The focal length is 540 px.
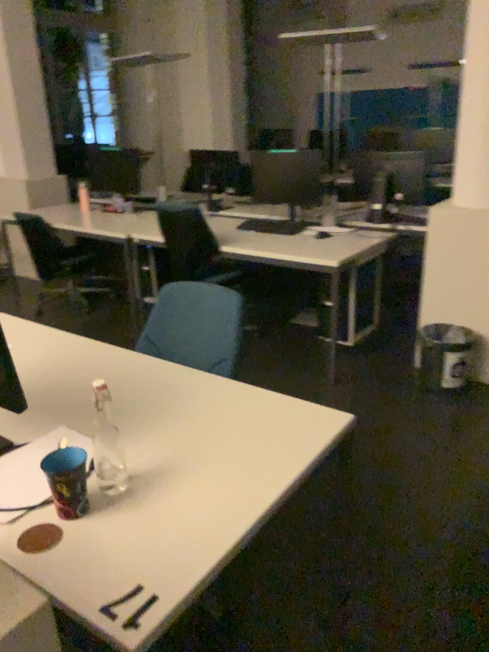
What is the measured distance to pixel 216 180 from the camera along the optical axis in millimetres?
4430

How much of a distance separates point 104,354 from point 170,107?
3205 mm

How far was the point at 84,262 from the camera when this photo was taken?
175 inches

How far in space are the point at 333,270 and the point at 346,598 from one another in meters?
1.81

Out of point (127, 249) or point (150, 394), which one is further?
point (127, 249)

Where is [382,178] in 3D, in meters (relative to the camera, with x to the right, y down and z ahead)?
(0.96, -0.97, 3.77)

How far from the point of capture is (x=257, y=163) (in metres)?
3.82

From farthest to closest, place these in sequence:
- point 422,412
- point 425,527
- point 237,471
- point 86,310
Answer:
point 86,310 → point 422,412 → point 425,527 → point 237,471

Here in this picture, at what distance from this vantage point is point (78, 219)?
14.9 feet

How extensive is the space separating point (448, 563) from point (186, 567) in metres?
1.29

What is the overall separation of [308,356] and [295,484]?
2.29 metres

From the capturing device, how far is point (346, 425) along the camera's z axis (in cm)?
142

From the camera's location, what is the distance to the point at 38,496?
1.14 metres

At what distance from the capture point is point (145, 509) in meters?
1.10

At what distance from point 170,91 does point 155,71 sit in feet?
0.64

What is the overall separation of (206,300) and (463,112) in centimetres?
190

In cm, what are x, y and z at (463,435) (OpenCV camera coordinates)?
(105, 55, 259)

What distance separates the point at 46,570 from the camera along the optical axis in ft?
3.16

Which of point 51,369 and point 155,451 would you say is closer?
point 155,451

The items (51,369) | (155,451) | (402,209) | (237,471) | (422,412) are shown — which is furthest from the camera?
(402,209)

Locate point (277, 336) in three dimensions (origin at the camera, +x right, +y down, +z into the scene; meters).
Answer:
(0.24, 0.12, 3.82)

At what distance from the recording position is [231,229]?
3.74 m

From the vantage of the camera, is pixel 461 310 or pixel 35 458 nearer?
pixel 35 458
